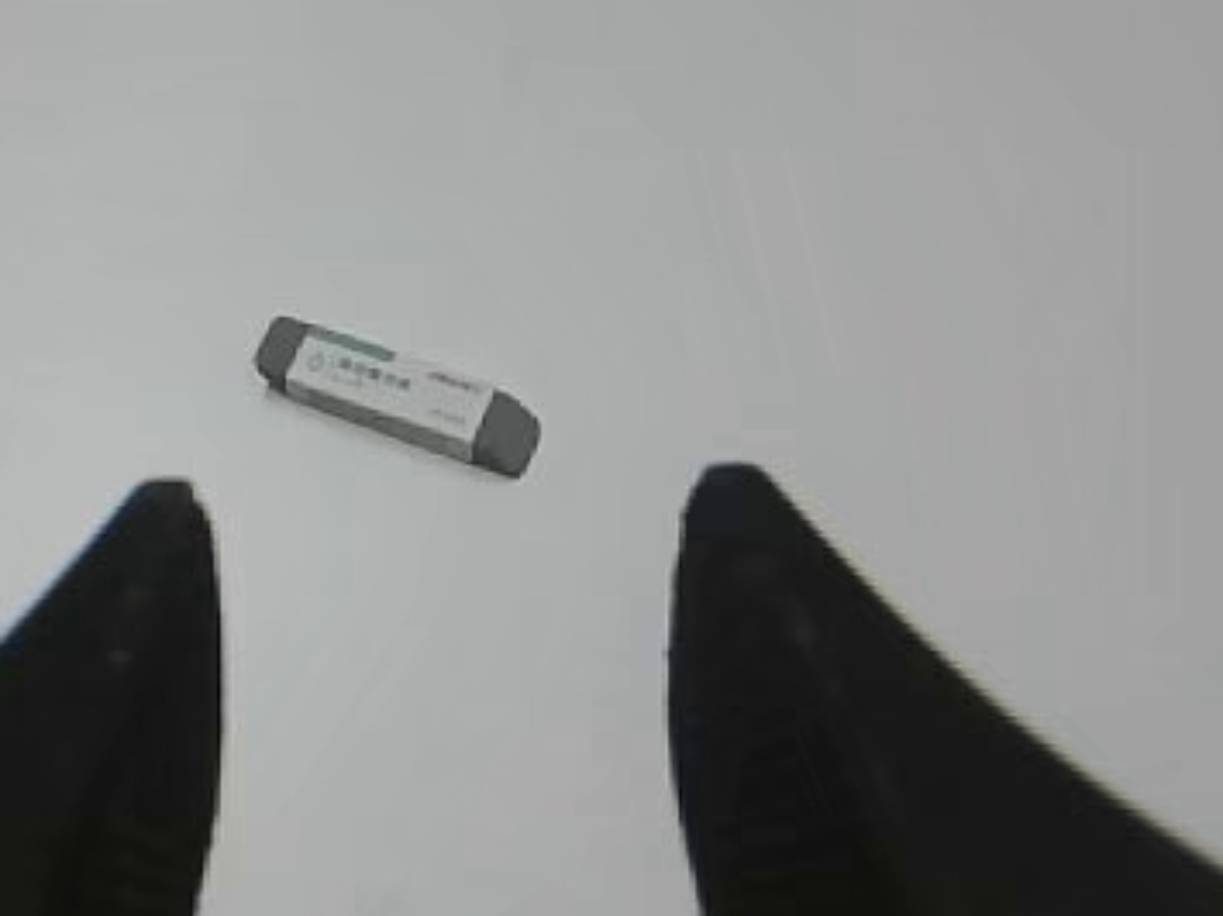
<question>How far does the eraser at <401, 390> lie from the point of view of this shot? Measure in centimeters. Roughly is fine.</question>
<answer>36</answer>
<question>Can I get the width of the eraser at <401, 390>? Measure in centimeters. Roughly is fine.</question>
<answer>2</answer>
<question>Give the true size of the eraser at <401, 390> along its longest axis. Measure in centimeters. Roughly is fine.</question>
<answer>6</answer>
